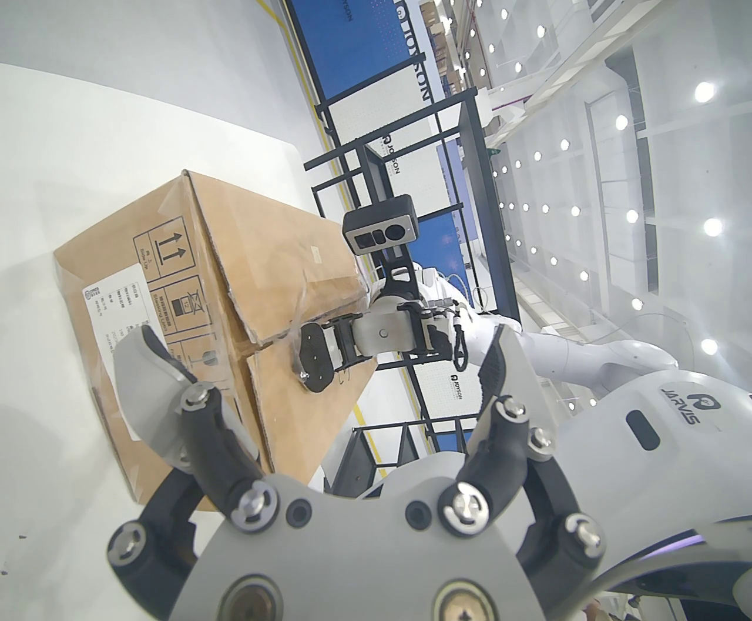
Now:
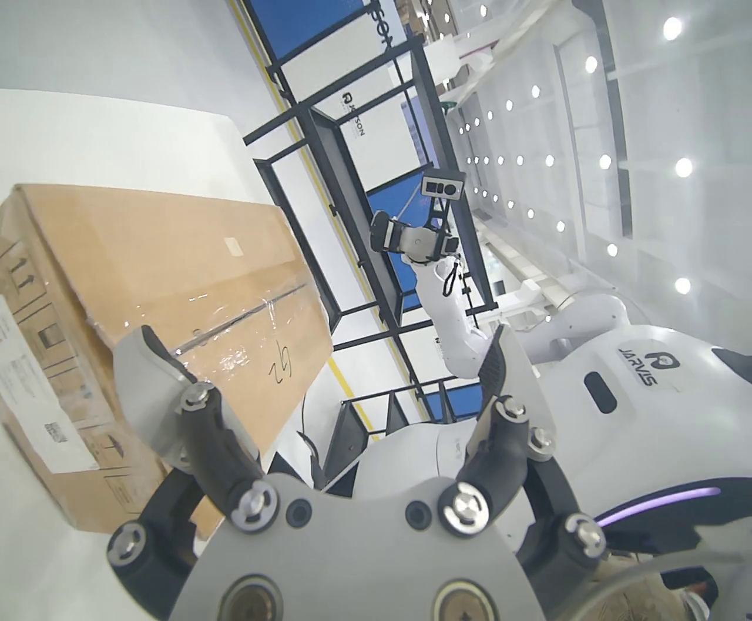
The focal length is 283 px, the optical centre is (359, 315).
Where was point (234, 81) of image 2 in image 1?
[286, 115]
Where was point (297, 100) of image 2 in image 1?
[343, 137]
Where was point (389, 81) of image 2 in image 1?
[428, 128]
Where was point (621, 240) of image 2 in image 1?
[646, 295]
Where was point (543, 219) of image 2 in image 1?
[566, 267]
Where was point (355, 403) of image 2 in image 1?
[366, 432]
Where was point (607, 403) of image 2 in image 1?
[649, 441]
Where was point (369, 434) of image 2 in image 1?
[377, 466]
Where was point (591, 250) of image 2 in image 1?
[615, 303]
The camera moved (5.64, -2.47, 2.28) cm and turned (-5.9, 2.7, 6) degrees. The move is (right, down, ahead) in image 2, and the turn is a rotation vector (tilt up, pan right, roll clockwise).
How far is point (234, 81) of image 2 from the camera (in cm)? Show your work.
In image 1: (286, 115)
Lens distortion: too large to triangulate
Estimated depth ~ 192.7 cm
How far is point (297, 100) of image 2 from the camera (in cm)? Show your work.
In image 1: (343, 137)
Lens distortion: too large to triangulate
Estimated depth ~ 252.4 cm
